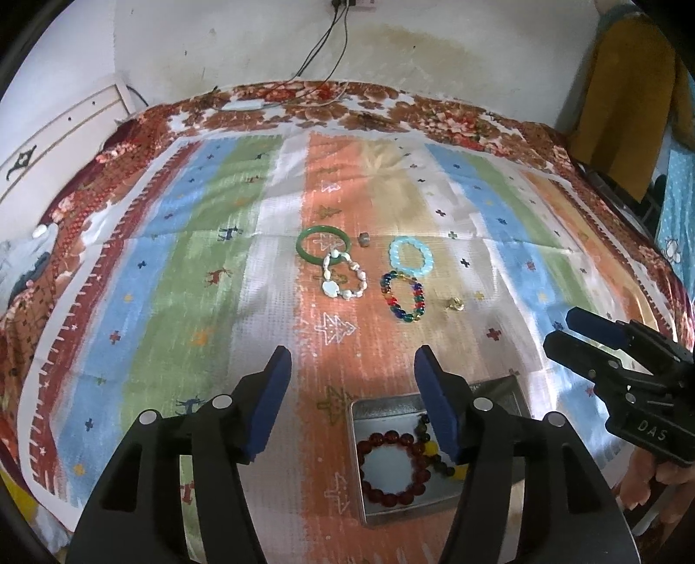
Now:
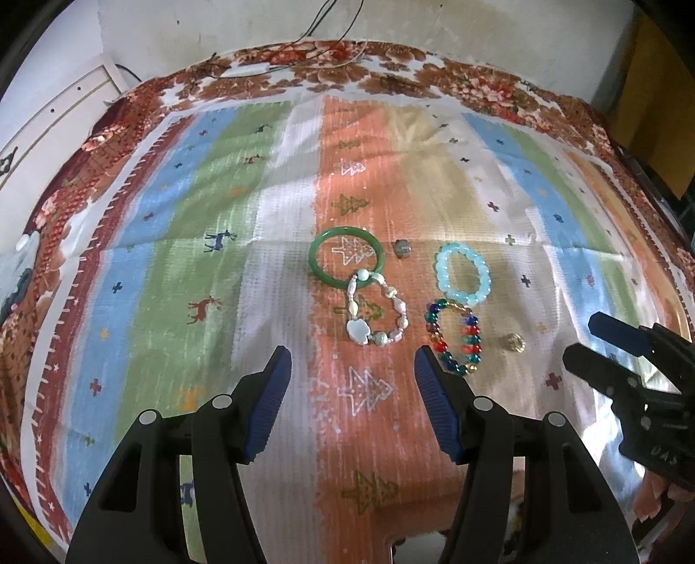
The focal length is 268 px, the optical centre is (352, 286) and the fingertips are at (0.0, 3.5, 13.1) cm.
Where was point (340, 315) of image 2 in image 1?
[317, 280]
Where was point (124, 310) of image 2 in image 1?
[147, 280]
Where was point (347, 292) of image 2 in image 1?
[323, 265]
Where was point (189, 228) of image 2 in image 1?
[205, 224]
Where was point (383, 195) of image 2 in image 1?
[352, 206]
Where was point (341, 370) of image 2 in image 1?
[318, 314]
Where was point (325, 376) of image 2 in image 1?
[306, 317]
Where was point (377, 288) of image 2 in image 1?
[345, 265]
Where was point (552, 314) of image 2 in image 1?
[489, 287]
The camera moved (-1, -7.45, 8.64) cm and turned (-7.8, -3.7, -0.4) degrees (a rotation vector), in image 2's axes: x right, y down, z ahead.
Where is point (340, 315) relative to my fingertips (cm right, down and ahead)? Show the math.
Match in image 1: (317, 280)
Lens distortion: small
Without the rotation = (317, 280) rotated by (7.8, 3.7, 0.4) degrees = (334, 243)
Parallax in y = 243 − 315 = -72 px
Pixels from centre = 243 − 286 = -43 px
Depth = (focal length × move down − pixels from centre × move ahead) ÷ parallax = (268 × (-7.45) − (-43) × 8.64) ÷ (-72) = (-1996.6 − (-371.52)) ÷ (-72) = -1625.08 ÷ (-72) = 22.6 cm
Right of the camera = (x − centre x) × depth ÷ focal length = (340 − 352) × 22.6 ÷ 268 = -1.0 cm
Down from the camera = (y − centre y) × depth ÷ focal length = (315 − 286) × 22.6 ÷ 268 = 2.4 cm
Offset = (right, down, depth) − fingertips = (-1.0, 2.4, 22.6) − (0.0, 3.5, 13.1) = (-1.0, -1.1, 9.5) cm
Between the fingers? no
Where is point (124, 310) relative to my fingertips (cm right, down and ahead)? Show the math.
Match in image 1: (147, 280)
Lens distortion: too large to triangulate
Depth by eye ≈ 20.6 cm
Right of the camera ≈ -24.3 cm
Down from the camera ≈ 2.5 cm
Offset = (right, down, depth) − fingertips = (-24.3, 2.5, 20.6) − (0.0, 3.5, 13.1) = (-24.3, -1.0, 7.5) cm
Between the fingers? no
